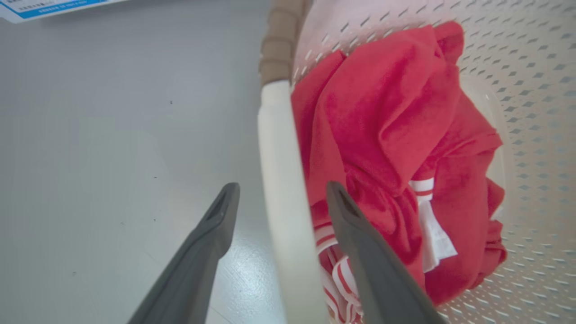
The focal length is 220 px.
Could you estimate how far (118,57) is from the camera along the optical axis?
0.19 meters

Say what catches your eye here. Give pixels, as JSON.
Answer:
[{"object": "blue-and-white sheet", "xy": [45, 6]}]

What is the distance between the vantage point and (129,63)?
0.19 metres
